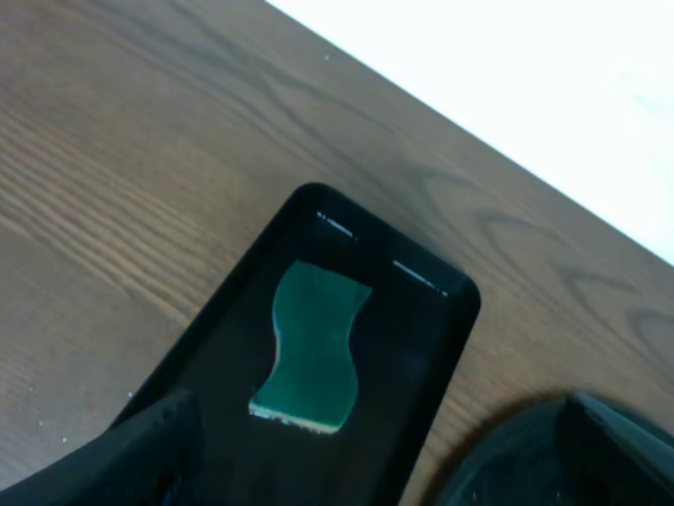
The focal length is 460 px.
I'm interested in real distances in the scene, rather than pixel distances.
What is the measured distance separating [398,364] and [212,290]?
6.47 inches

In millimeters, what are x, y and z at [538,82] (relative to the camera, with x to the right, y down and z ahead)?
(198, -168, 429)

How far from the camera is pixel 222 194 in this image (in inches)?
16.29

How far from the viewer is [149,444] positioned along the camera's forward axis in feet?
0.270

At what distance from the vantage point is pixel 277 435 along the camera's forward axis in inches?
13.42

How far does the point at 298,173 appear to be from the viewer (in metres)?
0.441

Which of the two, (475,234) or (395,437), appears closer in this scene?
(395,437)

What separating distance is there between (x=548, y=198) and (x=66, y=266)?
1.557 feet

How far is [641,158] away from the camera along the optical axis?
433mm

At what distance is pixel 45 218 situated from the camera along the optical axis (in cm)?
37.1

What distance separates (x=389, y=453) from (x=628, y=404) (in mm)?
258

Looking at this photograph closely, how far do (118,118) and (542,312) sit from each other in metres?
0.438

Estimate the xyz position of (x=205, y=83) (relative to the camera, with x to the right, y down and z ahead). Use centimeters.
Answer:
(-12.7, -16.5, 45.8)

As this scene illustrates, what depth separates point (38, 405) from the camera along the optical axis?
32.0 cm

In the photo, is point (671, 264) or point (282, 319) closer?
point (282, 319)

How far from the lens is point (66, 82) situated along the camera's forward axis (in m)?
0.423
